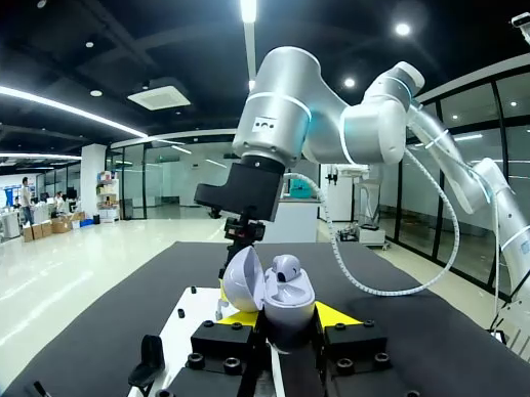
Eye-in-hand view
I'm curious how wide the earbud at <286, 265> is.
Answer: That'd be about 0.6 in.
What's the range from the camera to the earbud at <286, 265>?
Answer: The earbud at <286, 265> sits about 4.7 in away.
